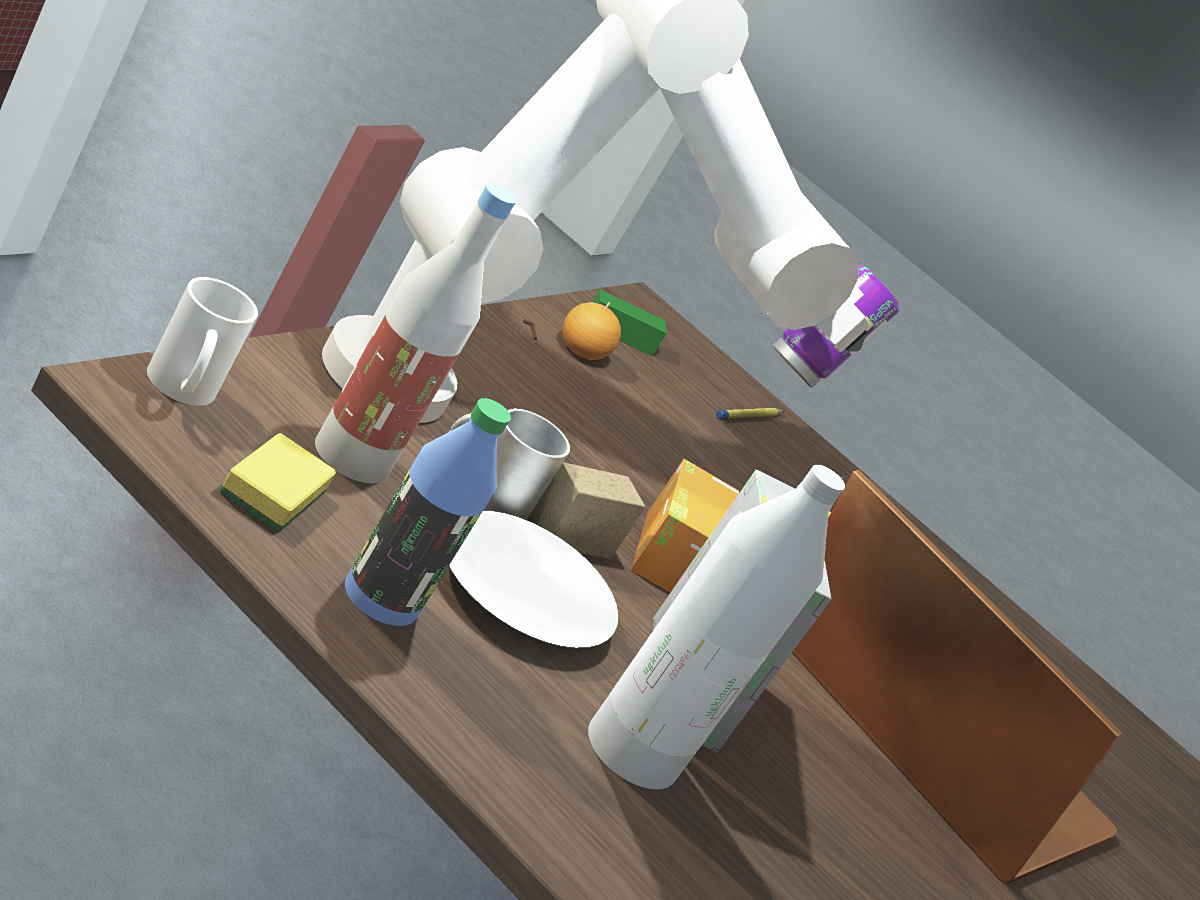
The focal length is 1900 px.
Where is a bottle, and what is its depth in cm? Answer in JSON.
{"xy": [716, 634], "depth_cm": 151.4}
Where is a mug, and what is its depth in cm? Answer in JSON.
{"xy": [524, 461], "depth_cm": 177.2}
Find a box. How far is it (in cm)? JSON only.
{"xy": [588, 509], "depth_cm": 180.7}
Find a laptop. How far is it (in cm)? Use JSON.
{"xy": [955, 692], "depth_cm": 174.7}
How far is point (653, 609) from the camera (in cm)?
182.9
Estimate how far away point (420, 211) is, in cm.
180.6
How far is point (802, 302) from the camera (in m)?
1.874
